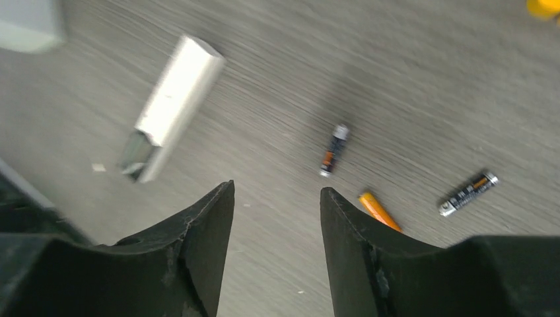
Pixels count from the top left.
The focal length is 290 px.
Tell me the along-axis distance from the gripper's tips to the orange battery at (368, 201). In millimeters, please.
33 mm
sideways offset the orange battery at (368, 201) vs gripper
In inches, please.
Right by 2.7 in
